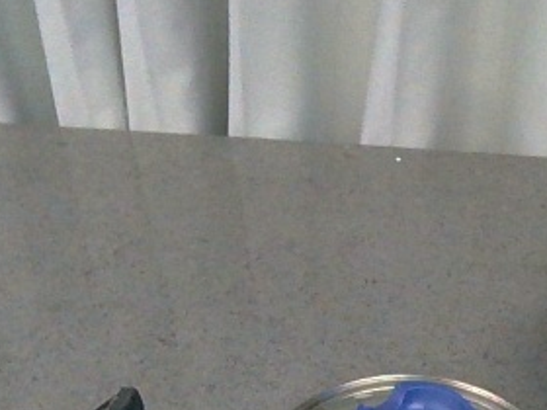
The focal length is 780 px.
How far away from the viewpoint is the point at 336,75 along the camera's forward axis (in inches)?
29.10

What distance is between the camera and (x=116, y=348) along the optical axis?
1.651 feet

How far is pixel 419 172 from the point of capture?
0.703m

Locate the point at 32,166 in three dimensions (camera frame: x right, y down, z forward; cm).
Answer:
(-21.7, -3.3, 75.2)

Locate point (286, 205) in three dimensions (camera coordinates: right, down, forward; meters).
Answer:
(0.012, 0.001, 0.659)

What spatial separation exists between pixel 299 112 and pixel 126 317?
11.76 inches

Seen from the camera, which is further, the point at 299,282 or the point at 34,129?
the point at 34,129

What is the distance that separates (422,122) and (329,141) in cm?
9.8

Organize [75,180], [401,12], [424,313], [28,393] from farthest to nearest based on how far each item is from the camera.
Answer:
[75,180] → [401,12] → [424,313] → [28,393]

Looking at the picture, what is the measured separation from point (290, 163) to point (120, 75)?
0.185m

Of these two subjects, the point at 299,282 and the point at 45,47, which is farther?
the point at 45,47

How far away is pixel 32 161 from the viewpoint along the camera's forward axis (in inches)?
29.94

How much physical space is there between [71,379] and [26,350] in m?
0.046

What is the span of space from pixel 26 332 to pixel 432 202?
0.331 meters

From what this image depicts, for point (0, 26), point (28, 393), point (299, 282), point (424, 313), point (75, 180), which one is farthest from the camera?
point (0, 26)

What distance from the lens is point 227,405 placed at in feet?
1.471

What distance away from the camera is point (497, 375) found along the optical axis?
45.2 cm

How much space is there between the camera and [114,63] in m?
0.769

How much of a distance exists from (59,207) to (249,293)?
21.6 centimetres

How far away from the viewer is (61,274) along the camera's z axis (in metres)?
0.585

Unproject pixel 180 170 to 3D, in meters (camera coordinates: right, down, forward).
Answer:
(-0.082, -0.030, 0.731)

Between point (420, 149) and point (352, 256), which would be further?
point (420, 149)

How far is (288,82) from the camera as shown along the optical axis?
2.412 ft
